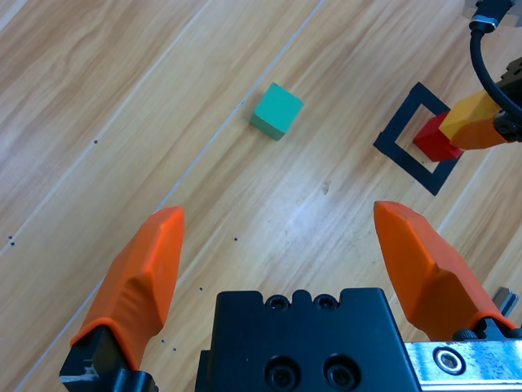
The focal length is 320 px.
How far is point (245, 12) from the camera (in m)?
0.372
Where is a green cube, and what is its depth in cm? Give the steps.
Location: (278, 109)
Edge pixels: (264, 131), (289, 92)
Size in the image = sqrt((289 - 264)**2 + (131 - 92)**2) = 46 px
True size ~ 4.9 cm
Distance = focal length * true size / size in the image = 320 * 4.9 / 46 = 34.1 cm
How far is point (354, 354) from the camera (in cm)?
6.5
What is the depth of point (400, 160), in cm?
39.3
